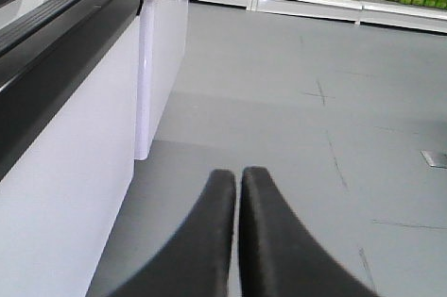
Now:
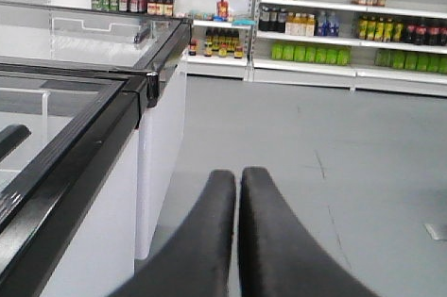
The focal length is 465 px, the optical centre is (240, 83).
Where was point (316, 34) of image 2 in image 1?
out of view
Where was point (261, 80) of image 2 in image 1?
[264, 10]
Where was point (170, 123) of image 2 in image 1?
[172, 28]
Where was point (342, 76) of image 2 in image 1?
[348, 9]
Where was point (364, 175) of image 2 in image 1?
[364, 103]
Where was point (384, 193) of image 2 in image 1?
[383, 121]
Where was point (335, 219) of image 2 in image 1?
[333, 141]
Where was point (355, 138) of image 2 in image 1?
[358, 68]
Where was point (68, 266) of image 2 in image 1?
[64, 129]
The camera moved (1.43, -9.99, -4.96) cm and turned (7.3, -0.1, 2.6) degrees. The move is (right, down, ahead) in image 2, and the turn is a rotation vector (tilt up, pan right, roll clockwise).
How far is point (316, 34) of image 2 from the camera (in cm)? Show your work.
Match in image 1: out of view, so can't triangulate
Estimated depth ≈ 395.3 cm
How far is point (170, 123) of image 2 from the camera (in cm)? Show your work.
Match in image 1: (172, 28)
Lens distortion: small
With the camera's turn undone = (172, 28) rotated by (-7.3, 0.1, -2.6) degrees = (172, 91)
Shift in y = 91 - 123 = -32 px
Pixels from centre = 91 - 83 = 8 px
Depth = (focal length * move down - pixels from centre * move ahead) / shift = (465 * (-9.99) - 8 * (-4.96)) / (-32) = (-4645.35 - (-39.68)) / (-32) = -4605.67 / (-32) = 143.9 cm
